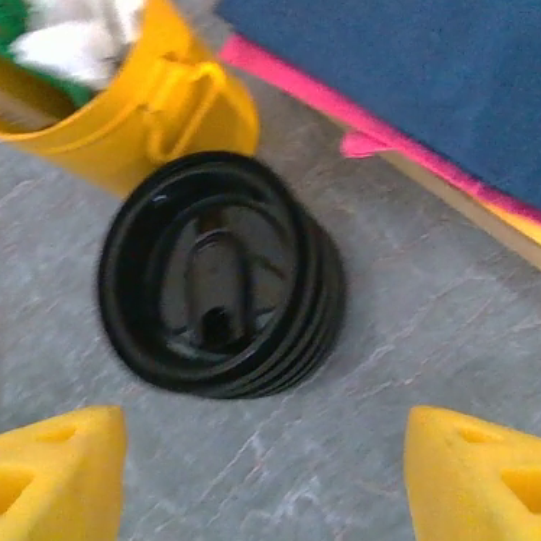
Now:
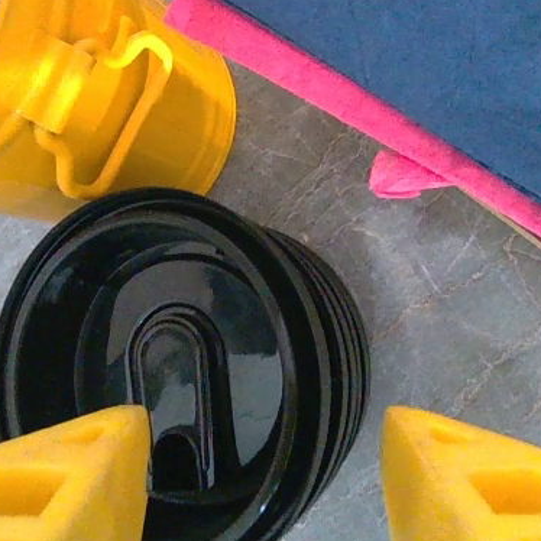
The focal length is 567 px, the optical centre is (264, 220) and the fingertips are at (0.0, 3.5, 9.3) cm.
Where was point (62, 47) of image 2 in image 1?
[163, 65]
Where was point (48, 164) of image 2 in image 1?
[143, 139]
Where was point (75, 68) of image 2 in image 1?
[170, 78]
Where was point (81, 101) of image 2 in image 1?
[169, 100]
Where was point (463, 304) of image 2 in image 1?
[415, 256]
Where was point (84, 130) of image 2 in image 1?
[168, 119]
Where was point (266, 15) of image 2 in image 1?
[284, 52]
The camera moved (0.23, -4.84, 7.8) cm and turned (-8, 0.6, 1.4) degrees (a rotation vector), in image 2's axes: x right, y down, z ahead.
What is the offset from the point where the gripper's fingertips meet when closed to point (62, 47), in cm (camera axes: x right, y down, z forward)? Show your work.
Match in image 1: (163, 65)
Lens distortion: small
Corrected for the turn = (163, 65) rotated by (8, -0.6, -1.4) degrees = (147, -22)
Disparity in x = 147 - 62 = 85 px
Pixels from centre = 147 - 264 = -117 px
Depth = (focal length × move right - pixels from centre × move ahead) / disparity = (567 × 0.23 - (-117) × 7.8) / 85 = (130.41 - (-912.6)) / 85 = 1043.01 / 85 = 12.3 cm
Right of the camera = (x - centre x) × depth / focal length = (62 - 264) × 12.3 / 567 = -4.4 cm
Down from the camera = (y - centre y) × depth / focal length = (47 - 220) × 12.3 / 567 = -3.8 cm
From the fingertips = (right, down, depth) - fingertips = (-4.4, -3.8, 12.3) - (0.0, 3.5, 9.3) = (-4.4, -7.3, 3.0) cm
Between the fingers? no
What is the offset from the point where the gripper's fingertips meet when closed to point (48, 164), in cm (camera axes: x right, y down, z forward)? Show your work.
Match in image 1: (143, 139)
Lens distortion: small
Corrected for the turn = (143, 139) rotated by (8, -0.6, -1.4) degrees = (130, 59)
Disparity in y = 59 - 164 = -105 px
Pixels from centre = 59 - 220 = -161 px
Depth = (focal length × move down - pixels from centre × move ahead) / disparity = (567 × (-4.84) - (-161) × 7.8) / (-105) = (-2744.28 - (-1255.8)) / (-105) = -1488.48 / (-105) = 14.2 cm
Right of the camera = (x - centre x) × depth / focal length = (48 - 264) × 14.2 / 567 = -5.4 cm
Down from the camera = (y - centre y) × depth / focal length = (164 - 220) × 14.2 / 567 = -1.4 cm
From the fingertips = (right, down, depth) - fingertips = (-5.4, -1.4, 14.2) - (0.0, 3.5, 9.3) = (-5.4, -4.9, 4.9) cm
Between the fingers? no
